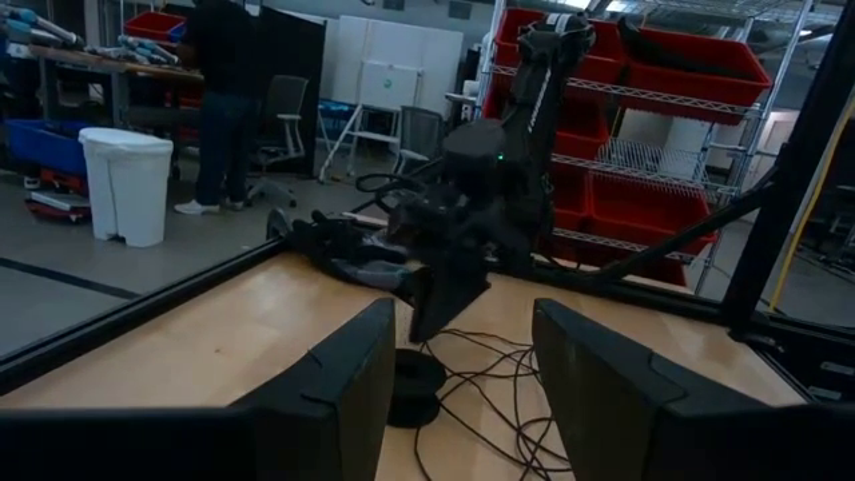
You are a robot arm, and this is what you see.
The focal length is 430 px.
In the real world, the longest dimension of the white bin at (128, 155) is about fifty-eight centimetres.
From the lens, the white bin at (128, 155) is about two hundred twenty-two centimetres away.
